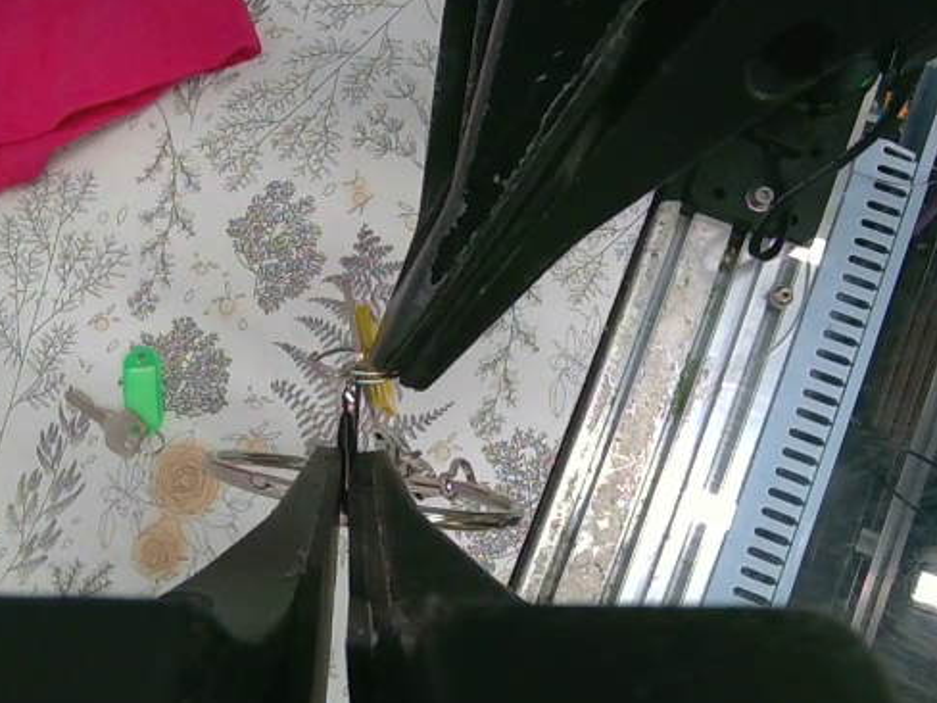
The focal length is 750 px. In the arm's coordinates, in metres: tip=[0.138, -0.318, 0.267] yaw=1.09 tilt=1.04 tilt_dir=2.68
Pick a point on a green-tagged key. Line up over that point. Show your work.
Green-tagged key: at (139, 392)
Where the gripper would land: (364, 484)
Error right in the image ≈ -0.123 m
Error up in the image ≈ 0.048 m
Image right, in the arm's axes = (cos(yaw), sin(yaw)) = (cos(1.09), sin(1.09)) = (0.462, 0.887)
Image up, in the arm's axes = (-sin(yaw), cos(yaw)) = (-0.887, 0.462)
Move = error right * image right + error up * image up = -0.123 * (0.462, 0.887) + 0.048 * (-0.887, 0.462) = (-0.099, -0.087) m
New position = tip + move = (0.138, -0.318) + (-0.099, -0.087) = (0.039, -0.405) m
Length of the move = sqrt((-0.099)^2 + (-0.087)^2) = 0.132 m
Lined up to begin with (within 0.02 m)? 0.132 >= 0.02, so no
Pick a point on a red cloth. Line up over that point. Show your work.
Red cloth: at (29, 14)
Where the gripper would land: (364, 484)
Error right in the image ≈ -0.191 m
Error up in the image ≈ 0.262 m
Image right, in the arm's axes = (cos(yaw), sin(yaw)) = (cos(1.09), sin(1.09)) = (0.462, 0.887)
Image up, in the arm's axes = (-sin(yaw), cos(yaw)) = (-0.887, 0.462)
Move = error right * image right + error up * image up = -0.191 * (0.462, 0.887) + 0.262 * (-0.887, 0.462) = (-0.321, -0.048) m
New position = tip + move = (0.138, -0.318) + (-0.321, -0.048) = (-0.183, -0.366) m
Length of the move = sqrt((-0.321)^2 + (-0.048)^2) = 0.325 m
Lined up to begin with (within 0.02 m)? 0.325 >= 0.02, so no
